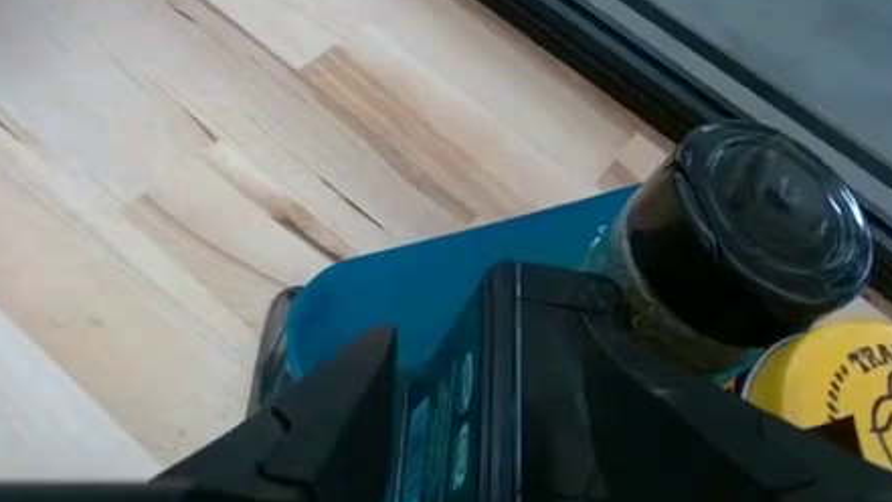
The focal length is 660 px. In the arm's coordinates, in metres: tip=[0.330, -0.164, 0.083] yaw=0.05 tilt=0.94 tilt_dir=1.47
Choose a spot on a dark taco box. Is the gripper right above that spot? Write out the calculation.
Dark taco box: at (492, 411)
Where the gripper would land: (465, 396)
Error right in the image ≈ 0.004 m
Error up in the image ≈ -0.004 m
Image right, in the arm's axes = (cos(yaw), sin(yaw)) = (cos(0.05), sin(0.05)) = (0.999, 0.050)
Image up, in the arm's axes = (-sin(yaw), cos(yaw)) = (-0.050, 0.999)
Move = error right × image right + error up × image up = 0.004 × (0.999, 0.050) + (-0.004) × (-0.050, 0.999) = (0.004, -0.004) m
New position = tip + move = (0.330, -0.164) + (0.004, -0.004) = (0.334, -0.168) m
Distance to move = √(0.004² + (-0.004)²) = 0.006 m
Lined up (within 0.02 m)? 0.006 < 0.02, so yes
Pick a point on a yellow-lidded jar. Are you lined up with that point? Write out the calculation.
Yellow-lidded jar: at (888, 411)
Where the gripper would land: (465, 396)
Error right in the image ≈ 0.062 m
Error up in the image ≈ -0.009 m
Image right, in the arm's axes = (cos(yaw), sin(yaw)) = (cos(0.05), sin(0.05)) = (0.999, 0.050)
Image up, in the arm's axes = (-sin(yaw), cos(yaw)) = (-0.050, 0.999)
Move = error right × image right + error up × image up = 0.062 × (0.999, 0.050) + (-0.009) × (-0.050, 0.999) = (0.062, -0.006) m
New position = tip + move = (0.330, -0.164) + (0.062, -0.006) = (0.392, -0.170) m
Distance to move = √(0.062² + (-0.006)²) = 0.062 m
Lined up (within 0.02 m)? 0.062 ≥ 0.02, so no
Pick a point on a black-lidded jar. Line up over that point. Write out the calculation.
Black-lidded jar: at (747, 229)
Where the gripper would land: (465, 396)
Error right in the image ≈ 0.047 m
Error up in the image ≈ 0.026 m
Image right, in the arm's axes = (cos(yaw), sin(yaw)) = (cos(0.05), sin(0.05)) = (0.999, 0.050)
Image up, in the arm's axes = (-sin(yaw), cos(yaw)) = (-0.050, 0.999)
Move = error right × image right + error up × image up = 0.047 × (0.999, 0.050) + 0.026 × (-0.050, 0.999) = (0.046, 0.028) m
New position = tip + move = (0.330, -0.164) + (0.046, 0.028) = (0.376, -0.136) m
Distance to move = √(0.046² + 0.028²) = 0.054 m
Lined up before the move (within 0.02 m)? 0.054 ≥ 0.02, so no
